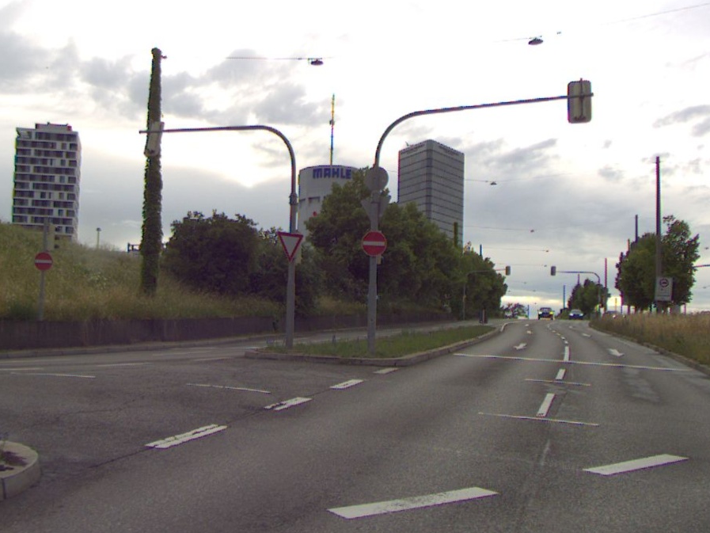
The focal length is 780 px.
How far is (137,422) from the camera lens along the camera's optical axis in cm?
862

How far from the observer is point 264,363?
15872mm

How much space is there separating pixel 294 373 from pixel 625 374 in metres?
7.58

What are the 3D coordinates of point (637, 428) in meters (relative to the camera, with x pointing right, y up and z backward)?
(3.42, -1.93, -10.34)

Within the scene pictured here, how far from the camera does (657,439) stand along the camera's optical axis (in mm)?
9364

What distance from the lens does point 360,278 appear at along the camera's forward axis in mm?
57050

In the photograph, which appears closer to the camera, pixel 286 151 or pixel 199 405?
pixel 199 405

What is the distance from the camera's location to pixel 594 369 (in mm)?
18992

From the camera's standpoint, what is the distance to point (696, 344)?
26.6 meters

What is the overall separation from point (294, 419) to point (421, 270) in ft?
199

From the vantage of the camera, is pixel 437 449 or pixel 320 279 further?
pixel 320 279

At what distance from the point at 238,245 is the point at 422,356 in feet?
63.9

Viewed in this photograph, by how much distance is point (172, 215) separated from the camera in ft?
123

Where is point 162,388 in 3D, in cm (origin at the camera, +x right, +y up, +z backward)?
(-281, -172, -1108)

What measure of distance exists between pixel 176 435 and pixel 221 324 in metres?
25.2

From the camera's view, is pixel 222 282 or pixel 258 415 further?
pixel 222 282

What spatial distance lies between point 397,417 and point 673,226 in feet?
202

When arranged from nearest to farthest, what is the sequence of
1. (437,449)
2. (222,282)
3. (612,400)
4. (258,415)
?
(437,449)
(258,415)
(612,400)
(222,282)

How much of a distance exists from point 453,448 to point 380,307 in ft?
174

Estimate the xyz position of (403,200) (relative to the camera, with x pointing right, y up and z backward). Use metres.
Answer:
(3.97, 5.50, -70.71)

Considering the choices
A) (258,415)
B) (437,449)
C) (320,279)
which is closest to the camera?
(437,449)

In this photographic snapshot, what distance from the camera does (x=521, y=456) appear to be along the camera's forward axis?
803 cm

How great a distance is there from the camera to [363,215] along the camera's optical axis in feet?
190
